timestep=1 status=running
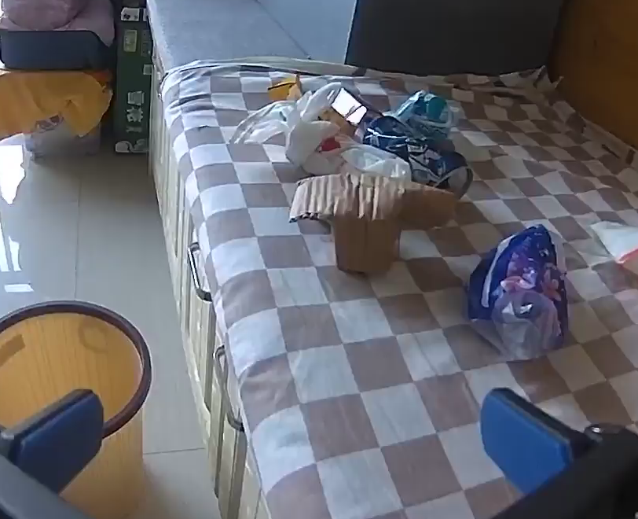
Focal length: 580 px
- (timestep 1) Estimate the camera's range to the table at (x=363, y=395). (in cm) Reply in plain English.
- Roughly 33.6 cm.
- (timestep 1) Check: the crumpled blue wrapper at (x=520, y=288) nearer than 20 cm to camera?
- No.
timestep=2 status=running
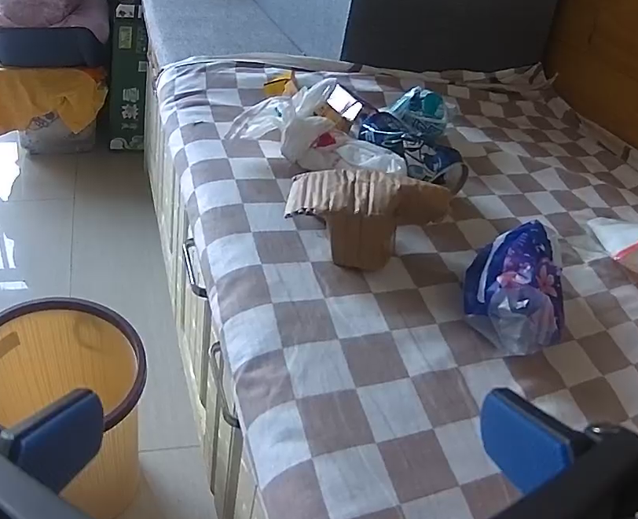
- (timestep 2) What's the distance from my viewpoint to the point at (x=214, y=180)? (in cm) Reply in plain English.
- I'd estimate 49.9 cm.
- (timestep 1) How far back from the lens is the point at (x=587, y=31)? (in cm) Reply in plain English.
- I'd say 78.2 cm.
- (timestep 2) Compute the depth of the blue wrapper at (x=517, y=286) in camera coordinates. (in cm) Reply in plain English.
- Roughly 37.4 cm.
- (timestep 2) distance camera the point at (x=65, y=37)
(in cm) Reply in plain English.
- 134.1 cm or so.
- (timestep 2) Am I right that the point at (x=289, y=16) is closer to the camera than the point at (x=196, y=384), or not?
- No.
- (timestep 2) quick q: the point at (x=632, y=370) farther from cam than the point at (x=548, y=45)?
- No.
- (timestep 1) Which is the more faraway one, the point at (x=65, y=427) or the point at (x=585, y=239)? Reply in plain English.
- The point at (x=585, y=239).
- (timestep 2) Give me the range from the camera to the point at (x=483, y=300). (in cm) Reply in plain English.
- Estimated at 38.9 cm.
